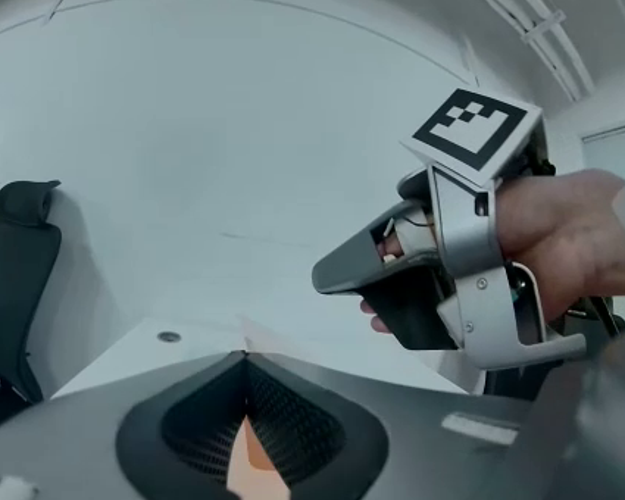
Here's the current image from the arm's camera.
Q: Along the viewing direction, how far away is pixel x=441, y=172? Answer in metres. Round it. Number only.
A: 0.11
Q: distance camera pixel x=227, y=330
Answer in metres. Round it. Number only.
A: 0.65
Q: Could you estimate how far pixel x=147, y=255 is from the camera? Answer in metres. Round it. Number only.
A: 0.57
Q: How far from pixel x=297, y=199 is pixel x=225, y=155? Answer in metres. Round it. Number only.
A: 0.28
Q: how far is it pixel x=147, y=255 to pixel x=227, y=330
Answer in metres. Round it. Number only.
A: 0.36
